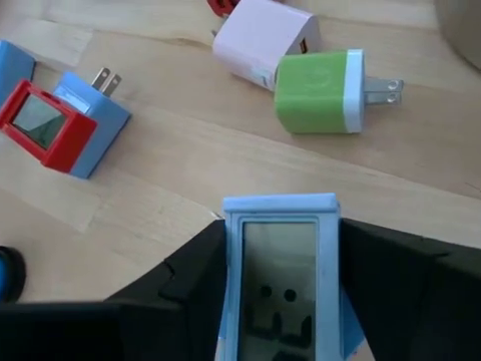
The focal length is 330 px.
Which way the pink charger block @ [270, 30] moves to reach the red-framed timer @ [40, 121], left or right in the image: left.
Toward the pink charger block @ [270, 30], the red-framed timer must move in the image in this vertical direction: up.
